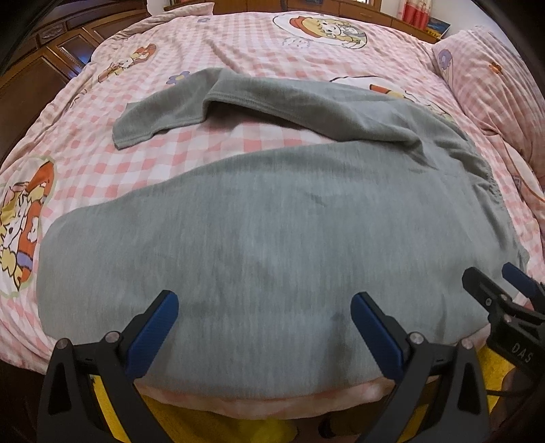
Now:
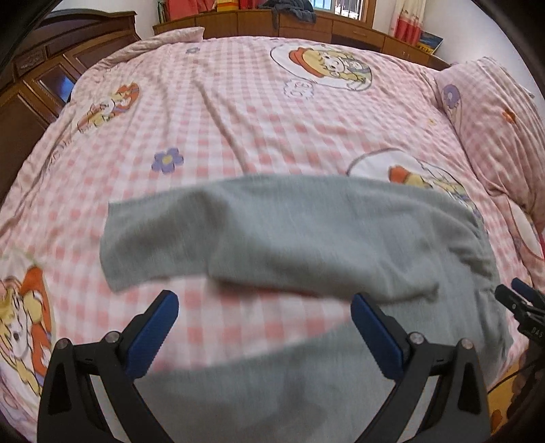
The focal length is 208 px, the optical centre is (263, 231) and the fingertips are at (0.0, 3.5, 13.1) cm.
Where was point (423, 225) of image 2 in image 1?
[400, 110]
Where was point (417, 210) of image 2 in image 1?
[393, 100]
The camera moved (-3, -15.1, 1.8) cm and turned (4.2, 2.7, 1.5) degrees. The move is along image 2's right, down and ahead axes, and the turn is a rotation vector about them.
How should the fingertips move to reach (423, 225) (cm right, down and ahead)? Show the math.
In image 1: (400, 110)
Lens distortion: too large to triangulate
Depth ≈ 20.9 cm
Right of the camera ≈ 20.4 cm
Down from the camera ≈ -0.8 cm
From the fingertips = (right, down, depth) - fingertips = (20.4, -0.8, 20.9) - (0.0, 3.5, 13.1) = (20.4, -4.3, 7.8) cm
Would the fingertips close on that exact spot? no
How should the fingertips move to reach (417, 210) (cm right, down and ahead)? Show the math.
In image 1: (393, 100)
Lens distortion: too large to triangulate
Depth ≈ 21.9 cm
Right of the camera ≈ 20.4 cm
Down from the camera ≈ -2.9 cm
From the fingertips = (right, down, depth) - fingertips = (20.4, -2.9, 21.9) - (0.0, 3.5, 13.1) = (20.4, -6.4, 8.8) cm
Would the fingertips close on that exact spot? no
